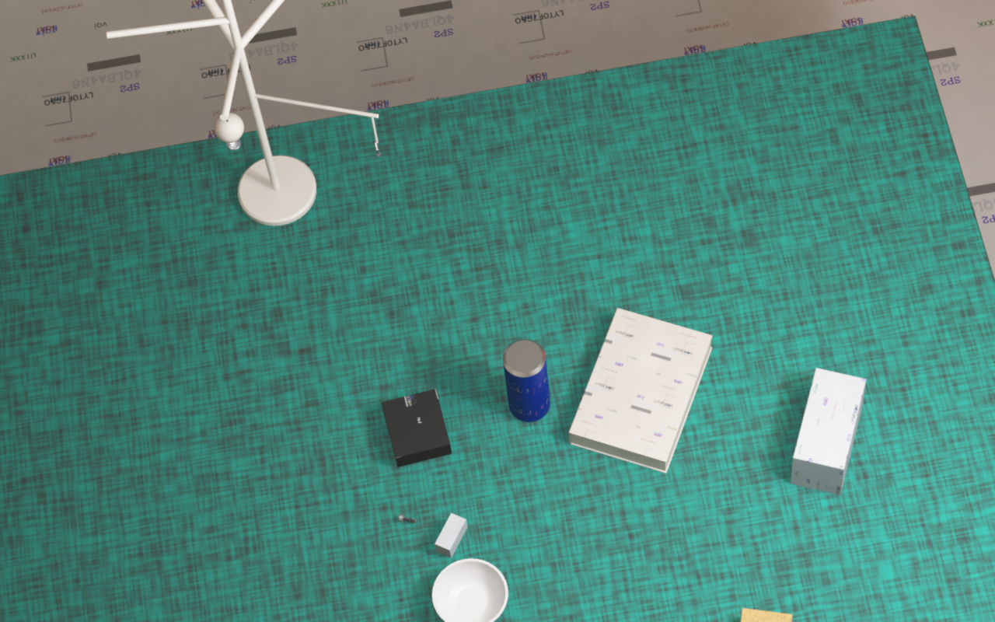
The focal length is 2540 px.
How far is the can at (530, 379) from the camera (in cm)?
316.0
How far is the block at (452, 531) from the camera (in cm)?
316.0
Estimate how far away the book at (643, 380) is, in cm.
336.9
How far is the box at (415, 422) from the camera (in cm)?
331.0
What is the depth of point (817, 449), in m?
3.091
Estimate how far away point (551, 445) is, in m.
3.202
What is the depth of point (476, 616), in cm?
309.3
